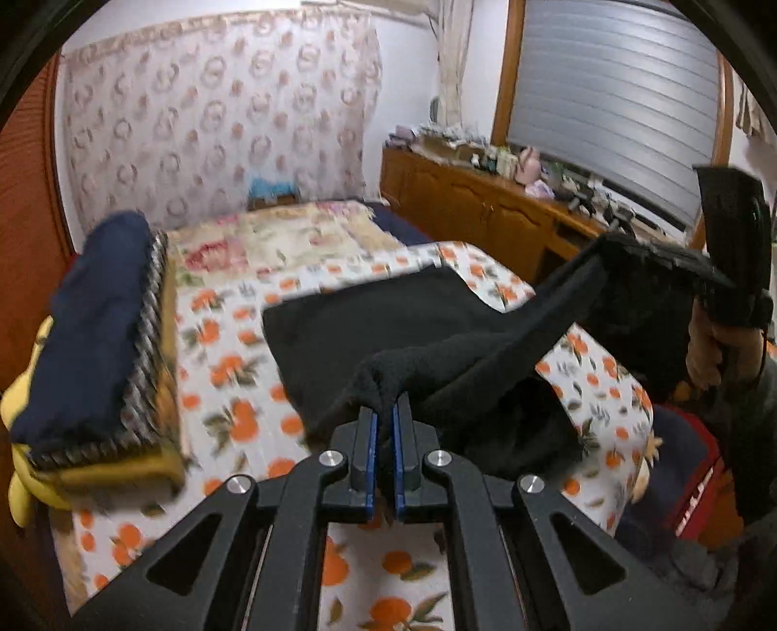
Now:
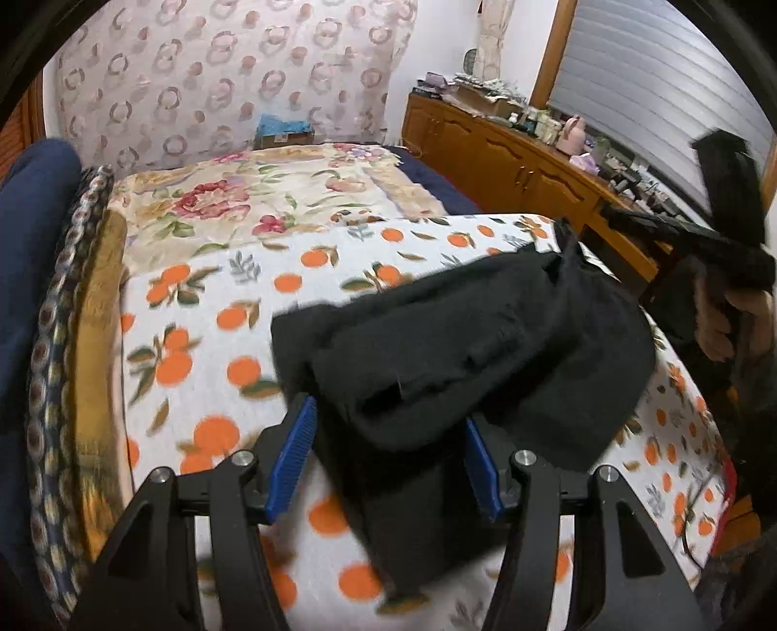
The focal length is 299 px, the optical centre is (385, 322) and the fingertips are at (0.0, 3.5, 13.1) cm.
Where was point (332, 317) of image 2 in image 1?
[295, 304]
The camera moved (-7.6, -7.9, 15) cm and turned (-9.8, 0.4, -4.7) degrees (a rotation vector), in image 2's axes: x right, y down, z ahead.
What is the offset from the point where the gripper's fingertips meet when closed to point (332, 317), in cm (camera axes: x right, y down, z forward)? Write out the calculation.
Same point in image 1: (295, 304)
Lens distortion: small
Without the rotation = (295, 304) rotated by (9.8, -0.4, 4.7) degrees = (294, 244)
Parallax in y = 244 - 317 = -73 px
Pixels from centre = 244 - 322 = -78 px
Depth = (focal length · move down - pixels from centre · move ahead) / parallax = (299 · (-7.9) - (-78) · 15) / (-73) = (-2362.1 - (-1170)) / (-73) = -1192.1 / (-73) = 16.3 cm
Right of the camera = (x - centre x) · depth / focal length = (332 - 385) · 16.3 / 299 = -2.9 cm
Down from the camera = (y - centre y) · depth / focal length = (317 - 322) · 16.3 / 299 = -0.3 cm
Offset = (right, down, depth) - fingertips = (-2.9, -0.3, 16.3) - (0.0, 3.5, 13.1) = (-2.9, -3.8, 3.2) cm
Between the fingers? no
